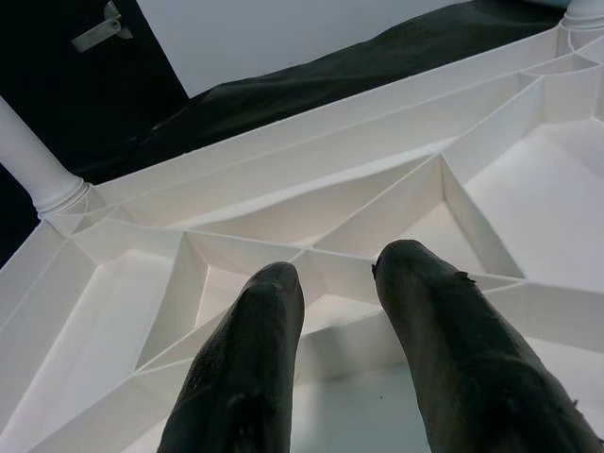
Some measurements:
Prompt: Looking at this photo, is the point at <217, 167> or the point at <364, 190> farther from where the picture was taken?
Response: The point at <217, 167>.

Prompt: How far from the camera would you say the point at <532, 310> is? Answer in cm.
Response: About 15 cm.

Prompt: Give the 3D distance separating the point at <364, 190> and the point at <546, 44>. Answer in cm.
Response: About 21 cm.

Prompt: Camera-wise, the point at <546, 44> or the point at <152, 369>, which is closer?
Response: The point at <152, 369>.

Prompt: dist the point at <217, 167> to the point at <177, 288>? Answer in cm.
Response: About 15 cm.

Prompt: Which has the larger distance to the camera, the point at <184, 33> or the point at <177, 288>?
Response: The point at <184, 33>.

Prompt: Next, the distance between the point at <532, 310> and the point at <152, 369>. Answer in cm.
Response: About 16 cm.

